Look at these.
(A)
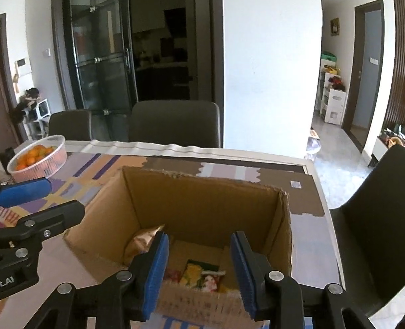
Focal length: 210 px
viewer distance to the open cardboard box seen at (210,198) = 27.5 cm.
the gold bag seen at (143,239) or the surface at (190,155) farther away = The surface at (190,155).
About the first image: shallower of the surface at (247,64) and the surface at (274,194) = The surface at (274,194).
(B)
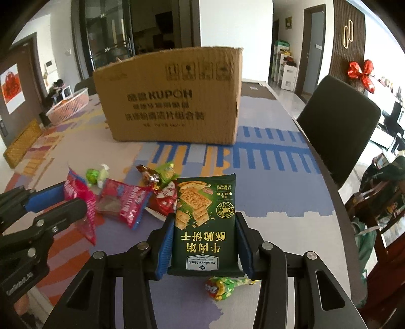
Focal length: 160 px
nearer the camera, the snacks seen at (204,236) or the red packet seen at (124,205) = The snacks.
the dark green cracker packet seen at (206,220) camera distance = 10.5 cm.
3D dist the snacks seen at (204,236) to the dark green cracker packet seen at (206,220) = 1.2 cm.
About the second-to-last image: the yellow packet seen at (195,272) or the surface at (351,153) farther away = The surface at (351,153).
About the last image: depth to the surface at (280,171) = 21.1 cm.
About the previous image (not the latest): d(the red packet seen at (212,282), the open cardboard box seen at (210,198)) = 13.0 cm.
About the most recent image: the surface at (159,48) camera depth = 257.4 cm.
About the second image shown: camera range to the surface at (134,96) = 19.5 cm.
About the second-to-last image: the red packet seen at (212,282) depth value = 27.2 cm.
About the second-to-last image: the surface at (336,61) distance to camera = 286.0 cm.
